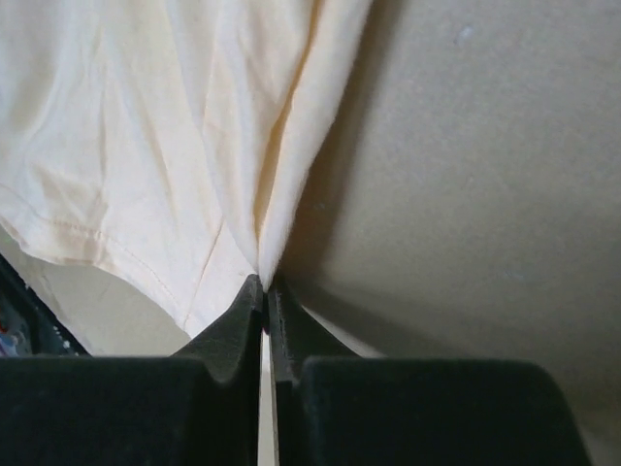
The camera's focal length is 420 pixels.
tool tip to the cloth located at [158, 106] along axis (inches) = 2.1
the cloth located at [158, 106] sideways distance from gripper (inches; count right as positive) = -1.6
